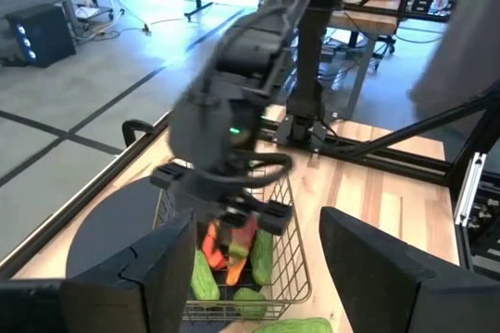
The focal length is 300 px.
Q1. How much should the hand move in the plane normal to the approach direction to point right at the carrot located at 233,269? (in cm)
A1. Shift 0.5 cm left and 26.8 cm down.

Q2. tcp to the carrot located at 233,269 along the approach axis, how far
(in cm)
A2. 31.2 cm along the approach axis.

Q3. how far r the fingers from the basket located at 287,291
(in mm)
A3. roughly 448 mm

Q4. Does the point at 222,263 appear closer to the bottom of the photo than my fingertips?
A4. Yes.

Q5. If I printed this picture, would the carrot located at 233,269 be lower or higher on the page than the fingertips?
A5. The carrot located at 233,269 is lower in the picture.

